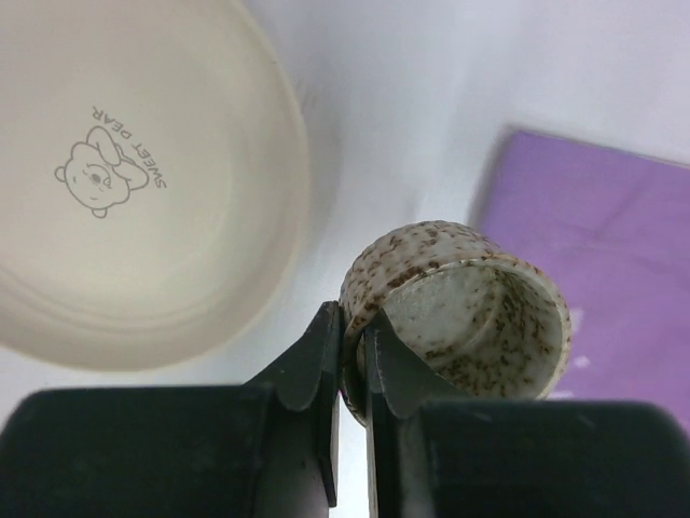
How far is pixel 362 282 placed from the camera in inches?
4.86

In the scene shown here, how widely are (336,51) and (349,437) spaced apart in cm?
22.3

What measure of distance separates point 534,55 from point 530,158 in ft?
0.161

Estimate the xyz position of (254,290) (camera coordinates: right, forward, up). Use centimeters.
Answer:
(-5.4, 23.6, -1.7)

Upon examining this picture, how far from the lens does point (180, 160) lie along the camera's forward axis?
0.214m

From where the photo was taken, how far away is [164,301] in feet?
0.779

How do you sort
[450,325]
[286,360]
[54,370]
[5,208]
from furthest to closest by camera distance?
[54,370] > [5,208] > [450,325] > [286,360]

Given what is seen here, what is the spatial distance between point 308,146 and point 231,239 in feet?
0.213

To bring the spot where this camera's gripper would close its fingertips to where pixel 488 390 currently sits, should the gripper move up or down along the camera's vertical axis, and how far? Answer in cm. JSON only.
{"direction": "down", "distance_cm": 2.8}

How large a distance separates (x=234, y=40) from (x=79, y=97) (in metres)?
0.082

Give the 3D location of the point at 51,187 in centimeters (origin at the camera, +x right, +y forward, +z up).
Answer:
(-15.6, 21.7, 3.8)

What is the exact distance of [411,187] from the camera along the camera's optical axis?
0.724ft

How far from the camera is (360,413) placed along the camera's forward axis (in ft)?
0.420

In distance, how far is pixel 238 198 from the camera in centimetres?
22.1

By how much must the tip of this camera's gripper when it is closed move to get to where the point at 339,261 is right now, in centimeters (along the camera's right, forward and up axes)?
(-0.7, 8.3, 1.8)

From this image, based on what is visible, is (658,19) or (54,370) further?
(54,370)

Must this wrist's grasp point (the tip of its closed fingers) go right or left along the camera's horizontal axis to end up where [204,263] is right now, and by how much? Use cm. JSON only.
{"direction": "left", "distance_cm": 8.1}

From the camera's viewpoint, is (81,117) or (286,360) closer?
(286,360)

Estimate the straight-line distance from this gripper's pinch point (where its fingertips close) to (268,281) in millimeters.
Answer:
97

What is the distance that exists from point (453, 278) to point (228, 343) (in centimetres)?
14.7

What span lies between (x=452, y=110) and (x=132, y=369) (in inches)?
8.89

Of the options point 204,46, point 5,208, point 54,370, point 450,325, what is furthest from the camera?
point 54,370

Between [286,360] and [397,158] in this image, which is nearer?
[286,360]

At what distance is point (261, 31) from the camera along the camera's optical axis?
0.648 feet

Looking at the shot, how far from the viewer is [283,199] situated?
221mm

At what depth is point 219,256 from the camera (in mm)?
230

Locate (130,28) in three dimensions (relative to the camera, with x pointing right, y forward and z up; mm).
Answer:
(-103, 196, 109)
